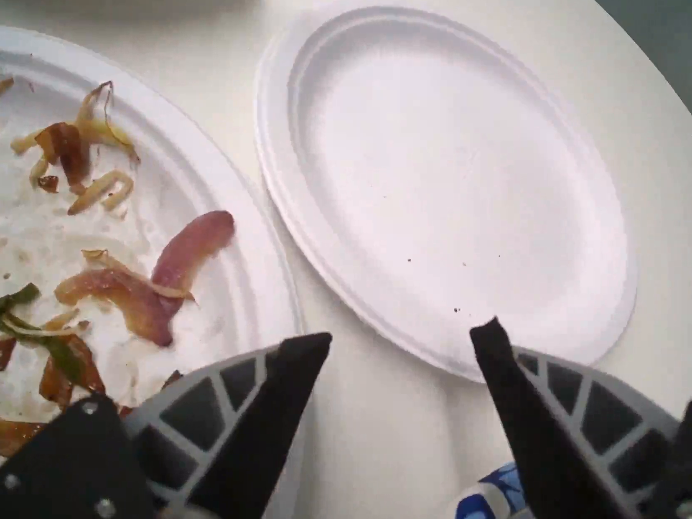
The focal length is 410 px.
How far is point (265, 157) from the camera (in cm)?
16.5
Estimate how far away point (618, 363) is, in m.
0.24
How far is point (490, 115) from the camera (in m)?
0.29
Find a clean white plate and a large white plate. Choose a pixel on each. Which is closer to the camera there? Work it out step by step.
Clean white plate: pixel (434, 181), depth: about 23.2 cm
Large white plate: pixel (245, 307), depth: about 13.4 cm
Compare the depths: 13.4 < 23.2
Answer: large white plate
